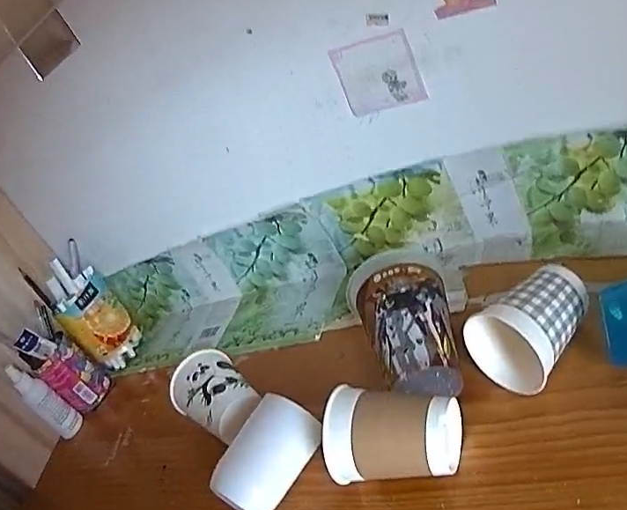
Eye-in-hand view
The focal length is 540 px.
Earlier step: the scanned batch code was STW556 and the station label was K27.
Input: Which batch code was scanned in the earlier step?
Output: STW556
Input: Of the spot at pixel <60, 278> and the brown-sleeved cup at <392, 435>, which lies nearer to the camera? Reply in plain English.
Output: The brown-sleeved cup at <392, 435> is in front.
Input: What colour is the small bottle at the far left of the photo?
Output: White
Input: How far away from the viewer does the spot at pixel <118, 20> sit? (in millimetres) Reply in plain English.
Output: Somewhere near 511 mm.
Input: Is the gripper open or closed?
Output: Can't tell; its jaws aren't clearly visible
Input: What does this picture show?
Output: Several cups lie on a wooden surface against a wall with a strip of green leaf-and-fruit printed card, with pens and a small white bottle off to the left.
